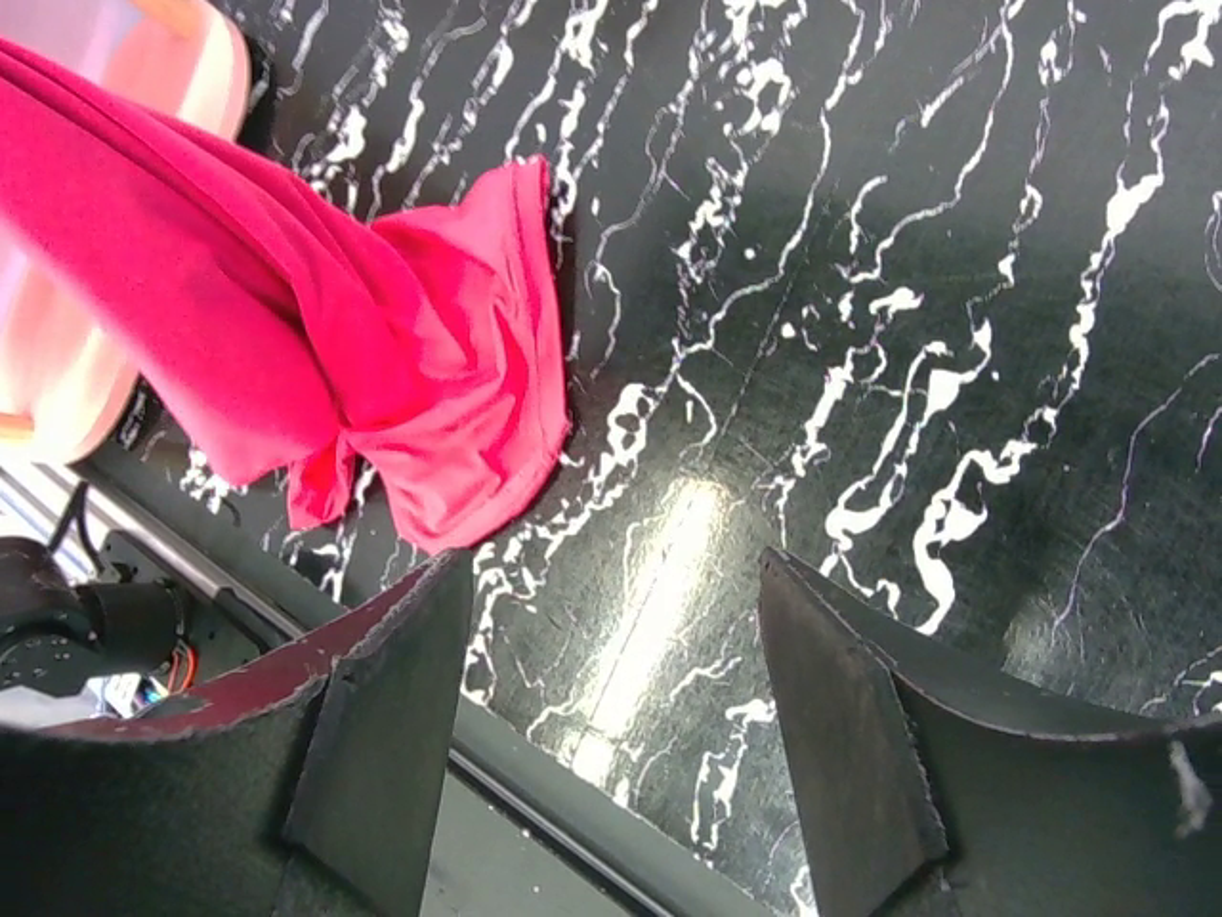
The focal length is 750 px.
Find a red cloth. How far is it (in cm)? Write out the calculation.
Position in the image: (308, 339)
Opposite edges: (51, 262), (562, 374)
Apparent span = sqrt((562 - 51)**2 + (374 - 262)**2) = 523 px
Real span ~ 23.6 cm
Distance from the camera = focal length * real span / apparent span = 750 * 23.6 / 523 = 33.8 cm
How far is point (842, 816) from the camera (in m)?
0.094
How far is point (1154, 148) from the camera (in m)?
0.322
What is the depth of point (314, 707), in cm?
7.6
